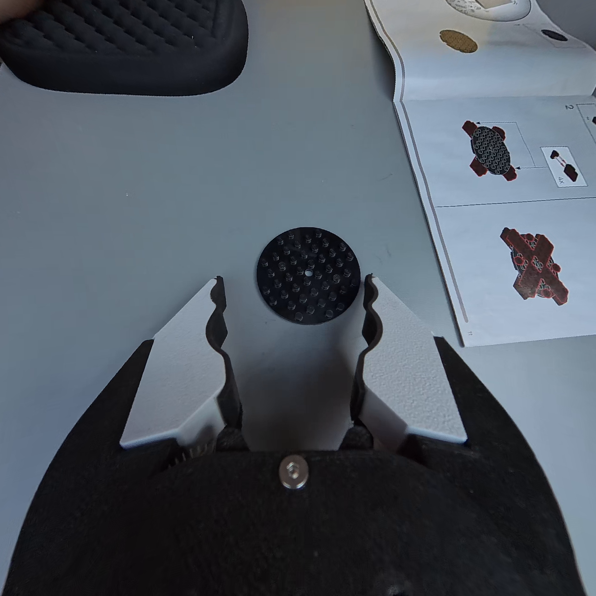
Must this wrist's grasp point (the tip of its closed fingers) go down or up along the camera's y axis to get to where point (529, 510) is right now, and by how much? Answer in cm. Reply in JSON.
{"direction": "down", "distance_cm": 5.4}

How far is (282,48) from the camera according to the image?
216 mm

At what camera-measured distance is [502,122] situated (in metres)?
0.201

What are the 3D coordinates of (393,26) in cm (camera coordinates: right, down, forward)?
(8.6, -24.5, 22.6)

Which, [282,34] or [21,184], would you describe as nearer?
[21,184]

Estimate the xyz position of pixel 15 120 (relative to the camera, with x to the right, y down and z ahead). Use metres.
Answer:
(-0.205, -0.128, 0.181)

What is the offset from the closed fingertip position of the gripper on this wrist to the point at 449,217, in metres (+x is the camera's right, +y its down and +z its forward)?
(0.107, -0.043, 0.020)

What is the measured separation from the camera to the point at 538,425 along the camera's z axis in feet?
0.448

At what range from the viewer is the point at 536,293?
159 millimetres

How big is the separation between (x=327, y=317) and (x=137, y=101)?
220 millimetres

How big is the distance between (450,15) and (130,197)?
1.095 feet

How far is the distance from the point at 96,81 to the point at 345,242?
0.722 ft

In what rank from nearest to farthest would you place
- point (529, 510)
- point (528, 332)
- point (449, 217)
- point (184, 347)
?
point (529, 510)
point (184, 347)
point (528, 332)
point (449, 217)

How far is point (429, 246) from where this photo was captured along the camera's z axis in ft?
0.548

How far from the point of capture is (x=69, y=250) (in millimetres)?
155

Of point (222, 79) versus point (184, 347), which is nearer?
point (184, 347)

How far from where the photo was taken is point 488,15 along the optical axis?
0.793 feet

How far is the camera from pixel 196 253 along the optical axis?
15.8 centimetres

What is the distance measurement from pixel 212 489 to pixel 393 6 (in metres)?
0.382

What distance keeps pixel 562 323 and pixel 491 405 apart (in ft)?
0.465

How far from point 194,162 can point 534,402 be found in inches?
10.26

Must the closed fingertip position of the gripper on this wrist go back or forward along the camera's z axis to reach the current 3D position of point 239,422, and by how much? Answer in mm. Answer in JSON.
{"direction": "back", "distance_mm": 24}

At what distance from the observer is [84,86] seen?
0.188 m

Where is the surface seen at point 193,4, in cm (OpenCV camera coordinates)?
(-8.4, -23.5, 20.0)

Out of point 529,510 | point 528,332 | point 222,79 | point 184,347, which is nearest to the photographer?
point 529,510

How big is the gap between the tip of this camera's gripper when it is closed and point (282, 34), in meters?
0.231

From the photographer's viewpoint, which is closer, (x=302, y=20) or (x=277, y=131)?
(x=277, y=131)
